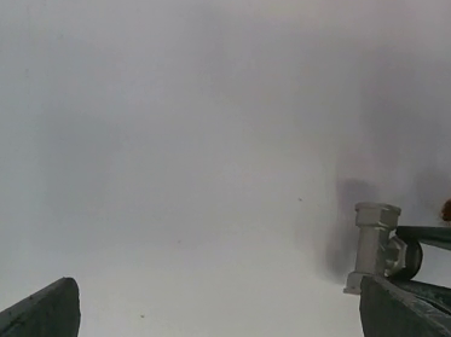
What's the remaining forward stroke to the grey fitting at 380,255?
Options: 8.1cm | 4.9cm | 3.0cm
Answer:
8.1cm
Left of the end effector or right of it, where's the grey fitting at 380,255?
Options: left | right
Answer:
right
